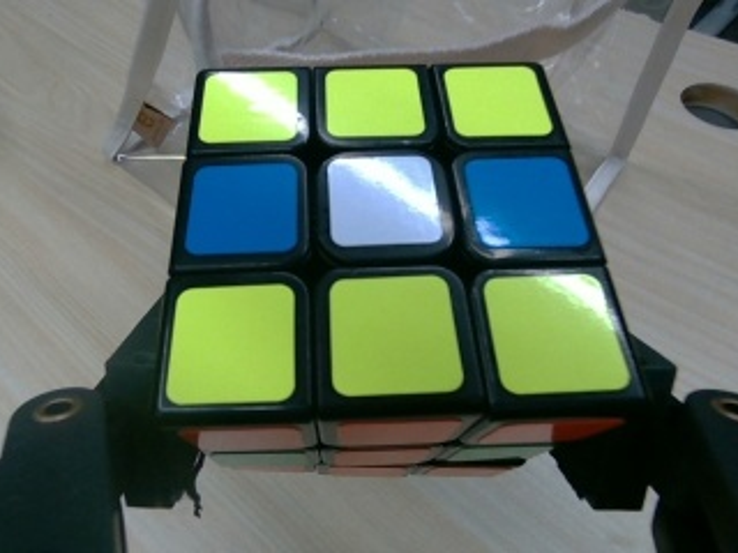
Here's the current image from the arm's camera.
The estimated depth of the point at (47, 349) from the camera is 221 millimeters.
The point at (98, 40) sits 371 millimeters from the camera.
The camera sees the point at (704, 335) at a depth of 246 millimeters.
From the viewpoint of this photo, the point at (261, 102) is 84 millimeters away.
